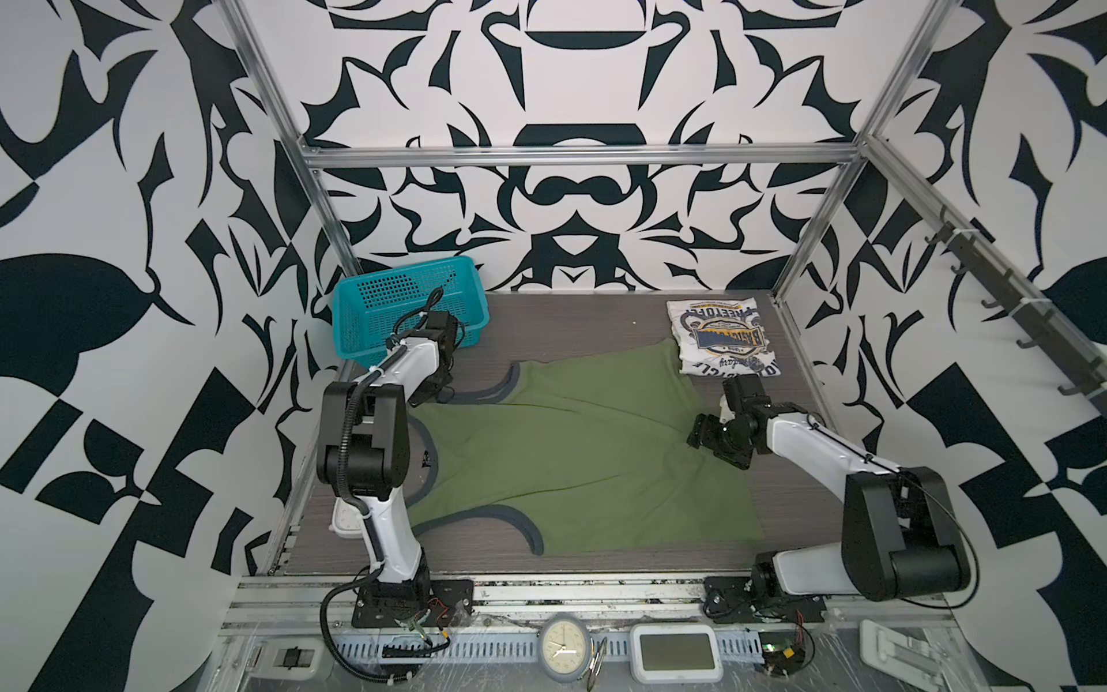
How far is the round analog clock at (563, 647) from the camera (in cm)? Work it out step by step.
Endpoints: (536, 647), (590, 647)
Real size: about 8.4 cm
Apparent size = 590 - 536 = 54 px
Focal length: about 440 px
Depth = focal length * real size / apparent size = 440 * 8.4 / 54 = 68.4 cm
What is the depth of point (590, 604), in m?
0.76
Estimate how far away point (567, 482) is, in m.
0.88
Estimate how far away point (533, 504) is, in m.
0.85
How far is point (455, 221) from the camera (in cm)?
110.1
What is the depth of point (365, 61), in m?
0.83
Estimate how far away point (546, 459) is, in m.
0.92
